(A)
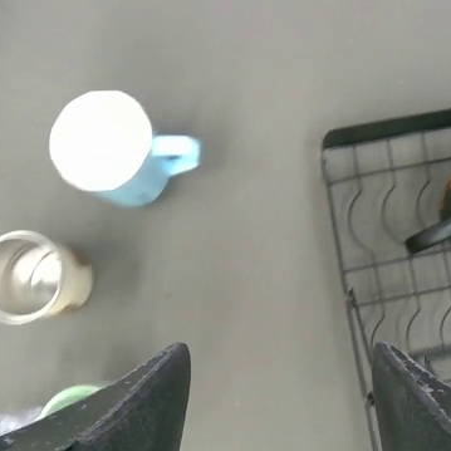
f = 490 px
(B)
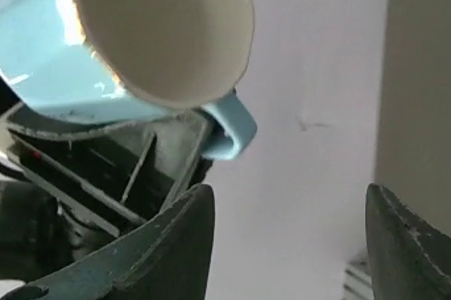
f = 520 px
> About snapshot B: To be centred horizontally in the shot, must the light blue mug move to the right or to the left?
right
